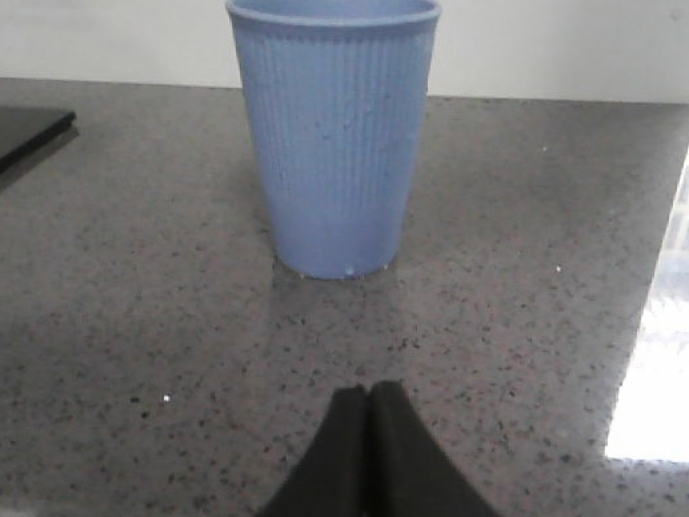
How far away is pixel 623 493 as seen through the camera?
0.183 m

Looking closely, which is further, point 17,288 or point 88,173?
point 88,173

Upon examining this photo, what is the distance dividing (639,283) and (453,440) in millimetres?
132

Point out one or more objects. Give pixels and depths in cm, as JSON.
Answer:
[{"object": "pale blue ribbed cup", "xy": [336, 131], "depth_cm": 23.9}]

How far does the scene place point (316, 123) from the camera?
23.8cm

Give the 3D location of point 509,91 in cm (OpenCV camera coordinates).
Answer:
(13.8, -13.9, 53.9)

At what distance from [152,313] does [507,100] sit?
0.360 m

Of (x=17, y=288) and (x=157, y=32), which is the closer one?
(x=17, y=288)

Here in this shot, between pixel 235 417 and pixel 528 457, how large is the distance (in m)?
0.091

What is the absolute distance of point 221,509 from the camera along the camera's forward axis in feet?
0.587

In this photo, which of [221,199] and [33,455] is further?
[221,199]

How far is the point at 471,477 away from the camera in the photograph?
18.8cm

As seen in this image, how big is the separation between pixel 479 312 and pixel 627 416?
70 millimetres

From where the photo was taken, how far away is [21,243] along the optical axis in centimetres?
31.0

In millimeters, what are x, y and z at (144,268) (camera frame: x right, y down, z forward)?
(-87, 4, 289)

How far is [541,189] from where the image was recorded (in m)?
0.372

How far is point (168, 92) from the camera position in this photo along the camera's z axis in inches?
20.89

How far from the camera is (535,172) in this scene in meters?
0.395
